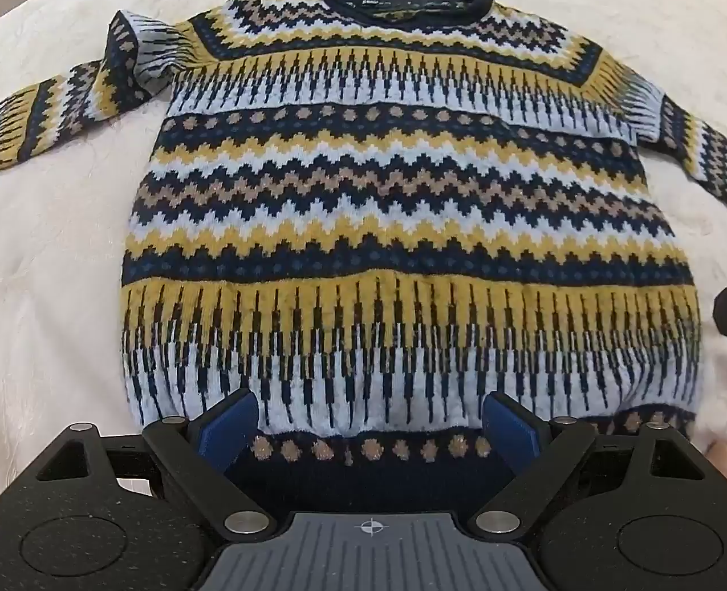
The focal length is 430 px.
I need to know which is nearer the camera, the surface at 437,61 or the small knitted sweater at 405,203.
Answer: small knitted sweater at 405,203
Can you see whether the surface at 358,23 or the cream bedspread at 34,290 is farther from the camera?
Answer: surface at 358,23
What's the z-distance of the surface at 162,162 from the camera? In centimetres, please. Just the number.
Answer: 26.5
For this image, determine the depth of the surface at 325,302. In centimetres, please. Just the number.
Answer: 23.2
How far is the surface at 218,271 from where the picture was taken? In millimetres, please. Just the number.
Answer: 237
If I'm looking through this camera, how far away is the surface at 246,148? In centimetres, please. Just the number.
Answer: 27.0
